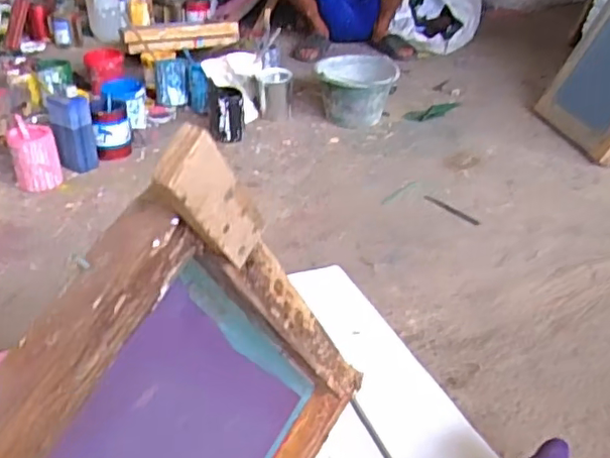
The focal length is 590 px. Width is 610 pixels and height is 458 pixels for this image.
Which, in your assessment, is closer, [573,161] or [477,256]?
[477,256]

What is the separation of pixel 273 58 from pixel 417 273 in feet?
2.962

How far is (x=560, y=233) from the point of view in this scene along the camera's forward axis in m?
1.209

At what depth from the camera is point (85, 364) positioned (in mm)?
269

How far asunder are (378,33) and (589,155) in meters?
0.893

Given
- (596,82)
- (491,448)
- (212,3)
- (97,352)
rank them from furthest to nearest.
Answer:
(212,3)
(596,82)
(491,448)
(97,352)

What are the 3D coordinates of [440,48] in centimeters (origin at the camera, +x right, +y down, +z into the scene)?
(45.5, -60.7, 203.1)

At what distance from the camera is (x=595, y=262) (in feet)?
3.690

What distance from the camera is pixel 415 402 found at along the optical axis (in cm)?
85.1

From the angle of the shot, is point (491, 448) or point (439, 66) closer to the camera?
point (491, 448)

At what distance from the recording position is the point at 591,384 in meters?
0.911

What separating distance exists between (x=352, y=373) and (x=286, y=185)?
0.780 meters

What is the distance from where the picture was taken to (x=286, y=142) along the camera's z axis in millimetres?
1563

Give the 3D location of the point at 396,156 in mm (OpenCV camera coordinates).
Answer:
(227, -179, 1488)

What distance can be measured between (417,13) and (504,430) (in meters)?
1.633

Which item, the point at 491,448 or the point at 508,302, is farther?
the point at 508,302

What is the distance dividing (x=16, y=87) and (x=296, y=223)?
933 mm

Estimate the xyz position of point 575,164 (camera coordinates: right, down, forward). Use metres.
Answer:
(0.628, -0.149, 1.418)

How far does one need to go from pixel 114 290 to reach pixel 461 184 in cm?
120.9

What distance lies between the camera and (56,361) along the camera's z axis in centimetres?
26.0

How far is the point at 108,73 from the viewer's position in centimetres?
168.5

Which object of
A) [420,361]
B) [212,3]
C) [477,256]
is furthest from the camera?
[212,3]

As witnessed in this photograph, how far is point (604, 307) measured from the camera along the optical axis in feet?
3.381
